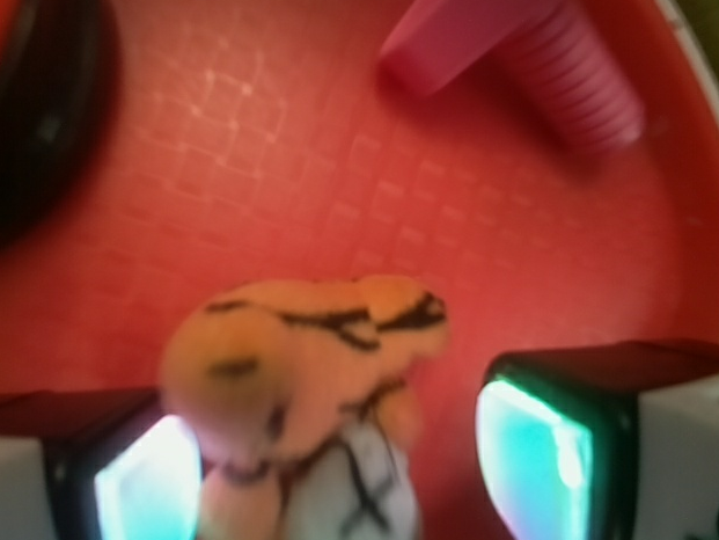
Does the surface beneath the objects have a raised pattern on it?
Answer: Yes, the surface has a raised, textured pattern.
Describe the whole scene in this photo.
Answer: A red container with a textured floor holds an orange toy animal with black stripes, a pink plastic screw and a dark, shiny curved object. Two gripper fingers with glowing blue-green pads reach in from the bottom, on either side of the striped toy.
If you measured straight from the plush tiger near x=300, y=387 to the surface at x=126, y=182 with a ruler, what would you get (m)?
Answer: 0.056 m.
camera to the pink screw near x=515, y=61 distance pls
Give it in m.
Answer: 0.078 m.
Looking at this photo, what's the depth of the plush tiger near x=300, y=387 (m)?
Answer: 0.053 m.
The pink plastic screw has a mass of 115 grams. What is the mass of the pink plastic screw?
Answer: The pink plastic screw has a mass of 115 grams.
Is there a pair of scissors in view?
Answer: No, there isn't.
